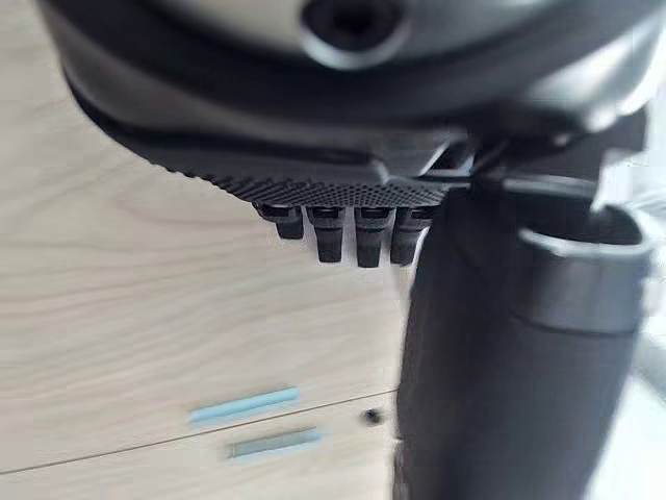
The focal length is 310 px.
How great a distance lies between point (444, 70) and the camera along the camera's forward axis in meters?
0.041

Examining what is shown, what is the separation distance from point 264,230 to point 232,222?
0.064ft

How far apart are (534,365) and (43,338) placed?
29.8 cm

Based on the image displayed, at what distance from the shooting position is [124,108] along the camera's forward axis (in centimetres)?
4.7

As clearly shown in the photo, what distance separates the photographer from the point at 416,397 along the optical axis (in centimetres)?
6.5

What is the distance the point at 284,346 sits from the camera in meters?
0.237

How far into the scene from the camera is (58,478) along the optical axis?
0.964ft

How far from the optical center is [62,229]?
181 millimetres

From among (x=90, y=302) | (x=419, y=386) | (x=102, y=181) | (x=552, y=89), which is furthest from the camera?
(x=90, y=302)

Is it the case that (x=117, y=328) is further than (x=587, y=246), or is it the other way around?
(x=117, y=328)

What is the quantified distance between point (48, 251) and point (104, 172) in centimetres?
6.6

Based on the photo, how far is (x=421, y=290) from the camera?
66 mm

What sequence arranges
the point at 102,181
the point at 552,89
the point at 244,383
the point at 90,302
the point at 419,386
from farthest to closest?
the point at 244,383 → the point at 90,302 → the point at 102,181 → the point at 419,386 → the point at 552,89

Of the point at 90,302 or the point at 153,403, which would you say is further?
the point at 153,403

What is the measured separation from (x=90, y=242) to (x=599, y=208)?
9.36 inches

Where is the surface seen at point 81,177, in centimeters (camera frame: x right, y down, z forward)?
(-14.6, -4.9, 17.0)

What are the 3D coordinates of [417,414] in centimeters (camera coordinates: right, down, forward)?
(1.5, 3.1, 6.5)

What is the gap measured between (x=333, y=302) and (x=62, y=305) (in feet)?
0.587

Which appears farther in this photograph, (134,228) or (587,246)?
(134,228)

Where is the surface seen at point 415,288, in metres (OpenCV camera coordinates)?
(0.016, 0.005, 0.070)

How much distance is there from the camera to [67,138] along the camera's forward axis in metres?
0.162

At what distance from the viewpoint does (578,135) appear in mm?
47

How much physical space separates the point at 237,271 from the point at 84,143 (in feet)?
0.343
